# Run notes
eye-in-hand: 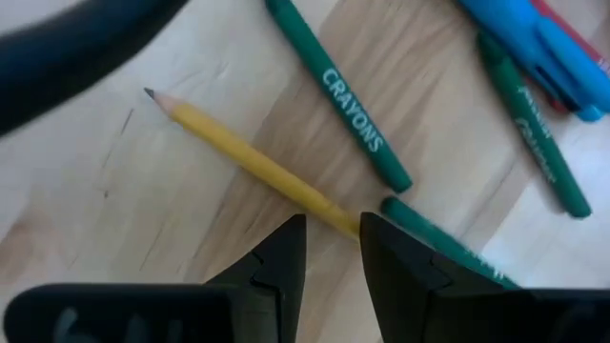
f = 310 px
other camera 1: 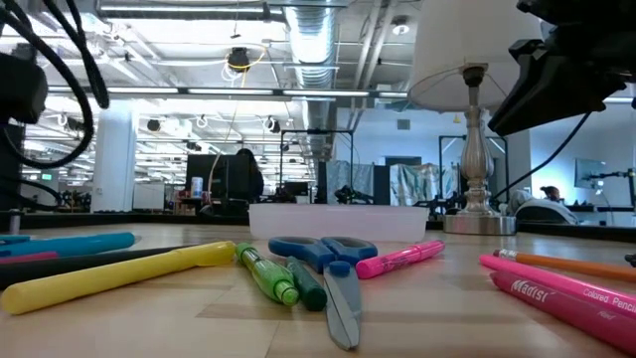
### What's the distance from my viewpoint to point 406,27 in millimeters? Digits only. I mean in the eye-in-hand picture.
110

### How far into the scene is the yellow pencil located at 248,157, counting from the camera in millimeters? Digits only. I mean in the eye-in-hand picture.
103

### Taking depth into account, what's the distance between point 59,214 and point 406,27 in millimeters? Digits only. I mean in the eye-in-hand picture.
133

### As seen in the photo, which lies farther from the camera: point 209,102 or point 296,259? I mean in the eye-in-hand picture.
point 209,102

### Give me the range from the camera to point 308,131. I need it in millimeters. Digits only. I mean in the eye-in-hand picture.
109

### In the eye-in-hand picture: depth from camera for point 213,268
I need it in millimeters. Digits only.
110

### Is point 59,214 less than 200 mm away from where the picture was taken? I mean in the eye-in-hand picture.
yes

